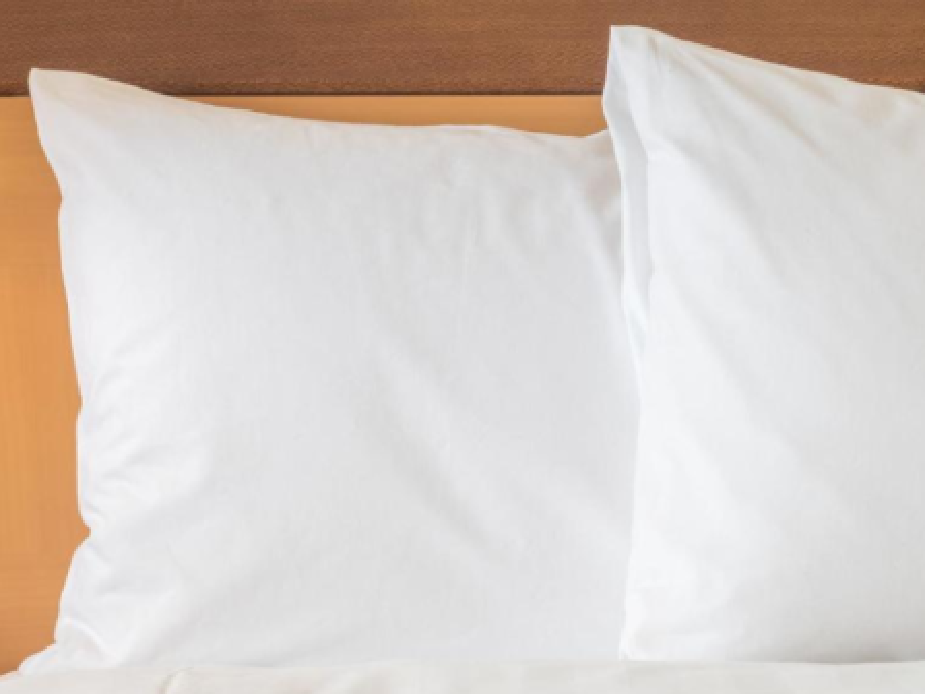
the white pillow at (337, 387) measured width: 62 centimeters
